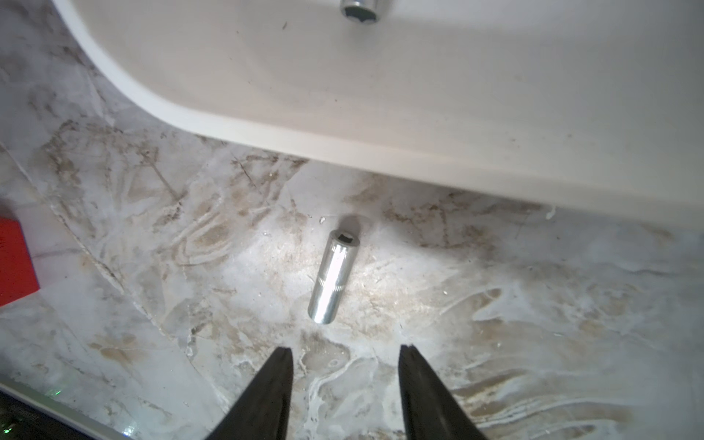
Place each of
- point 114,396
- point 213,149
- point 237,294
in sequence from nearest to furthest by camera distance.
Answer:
point 213,149 < point 237,294 < point 114,396

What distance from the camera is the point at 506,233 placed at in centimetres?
11.9

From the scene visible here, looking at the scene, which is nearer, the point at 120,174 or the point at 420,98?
the point at 420,98

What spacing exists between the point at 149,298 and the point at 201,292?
0.158 ft

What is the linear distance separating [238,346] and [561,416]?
20.4cm

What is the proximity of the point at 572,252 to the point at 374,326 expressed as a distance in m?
0.106

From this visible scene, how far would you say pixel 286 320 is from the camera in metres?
0.162

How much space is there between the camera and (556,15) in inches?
3.62

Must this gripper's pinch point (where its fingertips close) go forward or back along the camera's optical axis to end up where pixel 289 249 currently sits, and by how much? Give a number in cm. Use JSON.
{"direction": "forward", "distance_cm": 5.2}

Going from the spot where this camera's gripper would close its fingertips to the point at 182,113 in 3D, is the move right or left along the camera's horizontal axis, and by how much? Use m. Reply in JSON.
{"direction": "left", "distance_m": 0.044}

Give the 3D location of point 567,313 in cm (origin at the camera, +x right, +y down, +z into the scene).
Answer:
(11.1, 4.4, 12.3)

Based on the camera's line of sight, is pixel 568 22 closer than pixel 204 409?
Yes

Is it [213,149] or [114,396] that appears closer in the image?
[213,149]

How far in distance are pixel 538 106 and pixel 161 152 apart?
194 mm

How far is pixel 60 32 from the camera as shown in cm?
14.0

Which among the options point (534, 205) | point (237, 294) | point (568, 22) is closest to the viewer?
point (568, 22)

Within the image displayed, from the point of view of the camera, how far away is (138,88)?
6.5 centimetres

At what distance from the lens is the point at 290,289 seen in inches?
6.09

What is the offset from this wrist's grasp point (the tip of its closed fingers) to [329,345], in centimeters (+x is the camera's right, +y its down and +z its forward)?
(-1.2, 2.6, 6.5)

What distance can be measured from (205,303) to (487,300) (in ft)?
0.588

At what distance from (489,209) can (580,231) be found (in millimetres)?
40

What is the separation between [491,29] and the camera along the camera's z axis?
0.097m

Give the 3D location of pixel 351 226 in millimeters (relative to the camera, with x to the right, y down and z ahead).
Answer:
(3, 4, 135)

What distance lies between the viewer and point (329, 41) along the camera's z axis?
110mm

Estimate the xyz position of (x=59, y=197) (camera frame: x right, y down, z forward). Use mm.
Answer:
(-204, -14, 175)

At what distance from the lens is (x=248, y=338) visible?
0.173 m

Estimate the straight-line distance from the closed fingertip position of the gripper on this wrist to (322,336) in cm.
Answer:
6.9
